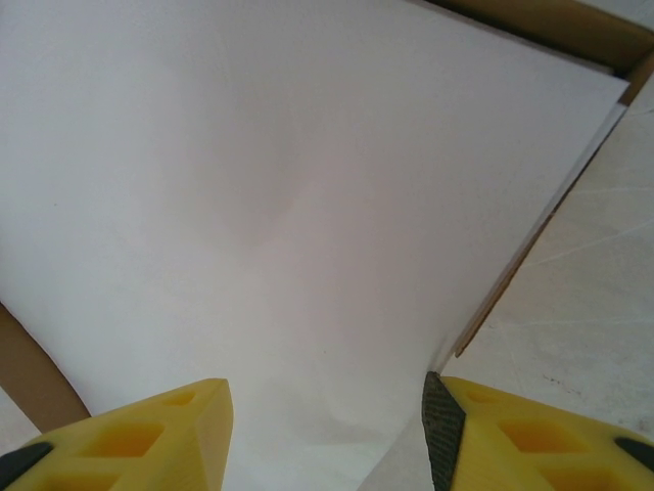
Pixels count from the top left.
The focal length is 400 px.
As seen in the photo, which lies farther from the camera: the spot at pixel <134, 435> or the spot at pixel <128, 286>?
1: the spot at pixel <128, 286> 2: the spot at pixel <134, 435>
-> 1
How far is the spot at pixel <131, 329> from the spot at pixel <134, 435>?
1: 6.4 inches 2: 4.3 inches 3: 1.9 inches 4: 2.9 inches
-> 2
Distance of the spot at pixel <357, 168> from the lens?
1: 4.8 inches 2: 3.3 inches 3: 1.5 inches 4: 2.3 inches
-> 1
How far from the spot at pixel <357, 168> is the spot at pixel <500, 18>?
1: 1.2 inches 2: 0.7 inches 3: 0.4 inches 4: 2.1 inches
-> 4
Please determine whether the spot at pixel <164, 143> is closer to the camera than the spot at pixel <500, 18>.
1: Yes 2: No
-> 2
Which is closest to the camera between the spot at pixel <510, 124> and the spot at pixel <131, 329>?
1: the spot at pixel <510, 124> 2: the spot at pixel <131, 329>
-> 1
